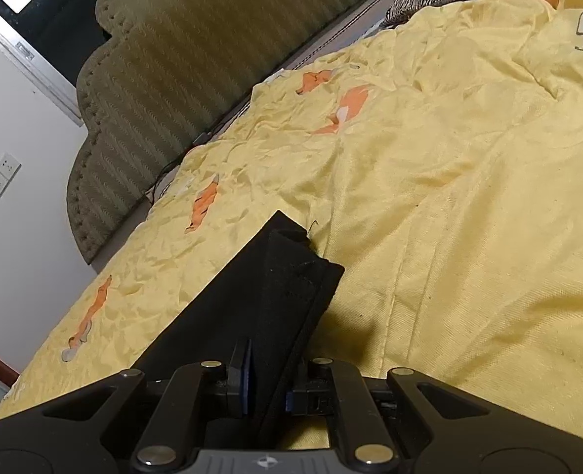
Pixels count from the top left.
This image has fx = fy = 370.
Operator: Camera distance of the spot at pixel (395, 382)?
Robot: 8.3 centimetres
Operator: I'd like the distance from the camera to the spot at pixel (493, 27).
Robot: 20.5 centimetres
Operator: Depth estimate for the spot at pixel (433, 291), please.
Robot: 10.0 centimetres
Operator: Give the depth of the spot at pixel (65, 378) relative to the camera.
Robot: 33.7 centimetres
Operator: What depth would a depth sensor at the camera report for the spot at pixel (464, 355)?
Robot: 8.2 centimetres
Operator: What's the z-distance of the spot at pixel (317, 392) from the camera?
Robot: 8.9 centimetres
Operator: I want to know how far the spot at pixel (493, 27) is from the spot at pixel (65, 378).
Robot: 53.0 centimetres
